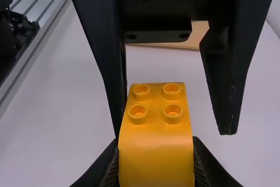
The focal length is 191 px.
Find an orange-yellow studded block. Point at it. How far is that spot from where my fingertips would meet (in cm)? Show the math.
Where the fingertips would meet: at (156, 148), depth ~ 9.5 cm
Orange-yellow studded block: at (155, 158), depth ~ 7.6 cm
Forward = object depth - fingertip depth = 7.6 - 9.5 = -1.9 cm
Right of the fingertips ~ 0.0 cm
Down from the fingertips ~ -0.2 cm
Total distance = sqrt(forward**2 + right**2 + down**2) = sqrt((-1.9)**2 + 0.0**2 + (-0.2)**2) = 1.9 cm
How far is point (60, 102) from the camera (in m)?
0.356
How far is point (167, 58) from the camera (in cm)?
46.8
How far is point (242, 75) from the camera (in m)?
0.098
